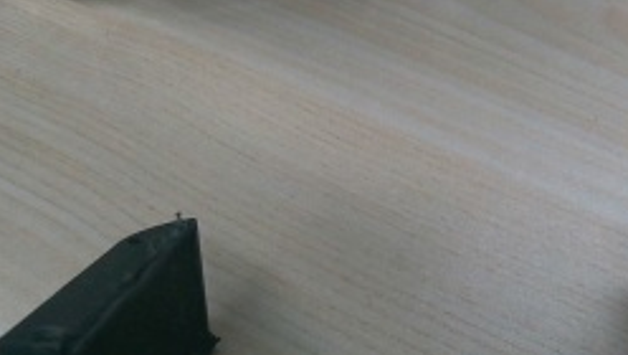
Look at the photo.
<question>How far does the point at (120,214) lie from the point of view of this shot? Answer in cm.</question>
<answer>~11.8 cm</answer>
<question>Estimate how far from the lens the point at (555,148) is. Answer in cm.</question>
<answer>~11.4 cm</answer>
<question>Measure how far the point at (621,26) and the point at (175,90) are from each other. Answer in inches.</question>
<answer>~4.3 in</answer>
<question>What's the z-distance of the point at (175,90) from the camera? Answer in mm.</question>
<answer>~134 mm</answer>
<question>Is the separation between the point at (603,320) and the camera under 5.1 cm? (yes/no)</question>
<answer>no</answer>
